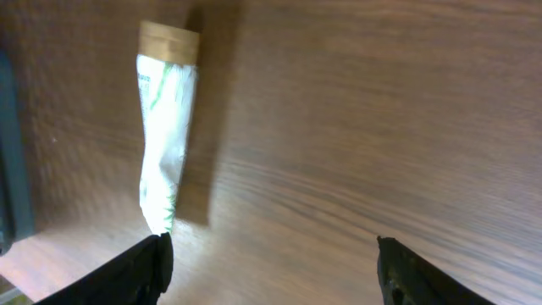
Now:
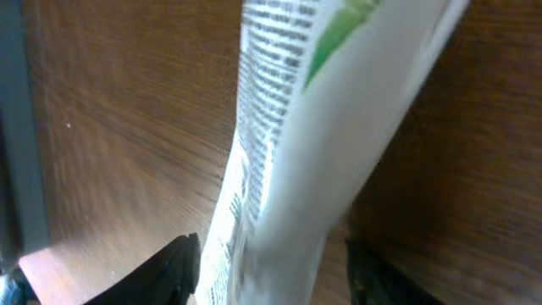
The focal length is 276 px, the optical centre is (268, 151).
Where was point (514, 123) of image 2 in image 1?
[218, 116]
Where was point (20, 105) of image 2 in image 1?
[12, 131]
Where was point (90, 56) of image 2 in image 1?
[71, 99]
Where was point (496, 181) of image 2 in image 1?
[219, 132]
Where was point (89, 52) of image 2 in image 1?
[70, 97]
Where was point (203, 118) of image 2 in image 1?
[137, 125]
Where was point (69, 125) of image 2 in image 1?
[54, 140]
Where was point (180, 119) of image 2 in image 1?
[126, 127]
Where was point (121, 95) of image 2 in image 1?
[93, 118]
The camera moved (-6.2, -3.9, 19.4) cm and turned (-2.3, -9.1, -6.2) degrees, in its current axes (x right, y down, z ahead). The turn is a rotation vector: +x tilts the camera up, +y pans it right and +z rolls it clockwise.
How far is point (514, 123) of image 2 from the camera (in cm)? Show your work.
Match in image 1: (218, 116)
Lens distortion: small
With the camera's turn undone = (218, 116) rotated by (2.3, 9.1, 6.2) degrees = (267, 102)
Disparity in x = 267 - 514 = -247 px
Pixels from centre = 267 - 268 = -1 px
Depth = (focal length · move right - pixels from centre · move ahead) / disparity = (276 · (-6.2) - (-1) · 19.4) / (-247) = (-1711.2 - (-19.4)) / (-247) = -1691.8 / (-247) = 6.8 cm
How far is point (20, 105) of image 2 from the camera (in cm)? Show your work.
Match in image 1: (12, 131)
Lens distortion: small
With the camera's turn undone = (12, 131) rotated by (2.3, 9.1, 6.2) degrees = (86, 101)
Disparity in x = 86 - 20 = 66 px
Pixels from centre = 86 - 268 = -182 px
Depth = (focal length · move right - pixels from centre · move ahead) / disparity = (276 · (-6.2) - (-182) · 19.4) / 66 = (-1711.2 - (-3530.8)) / 66 = 1819.6 / 66 = 27.6 cm
